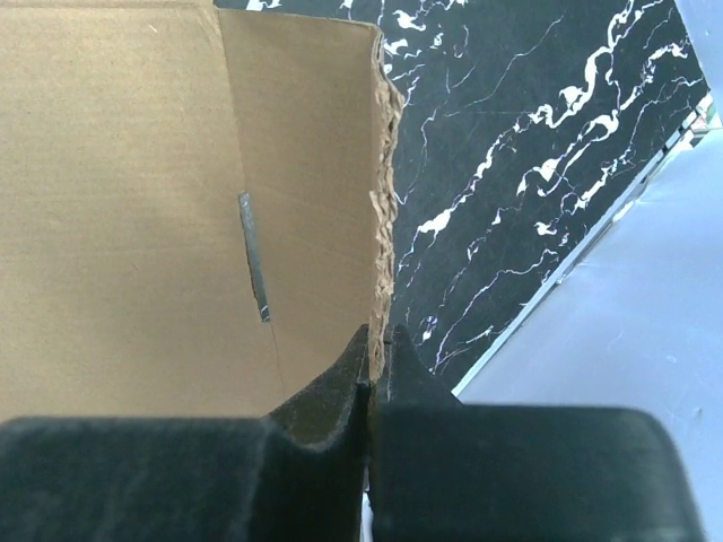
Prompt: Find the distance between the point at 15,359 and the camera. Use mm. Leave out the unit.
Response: 219

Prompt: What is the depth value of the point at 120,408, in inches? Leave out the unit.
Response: 9.2

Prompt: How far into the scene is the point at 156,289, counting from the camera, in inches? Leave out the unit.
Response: 8.3

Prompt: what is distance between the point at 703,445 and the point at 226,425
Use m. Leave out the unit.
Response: 0.323

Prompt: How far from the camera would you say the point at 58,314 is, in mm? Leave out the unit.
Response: 213

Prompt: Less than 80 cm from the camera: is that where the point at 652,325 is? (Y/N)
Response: Y

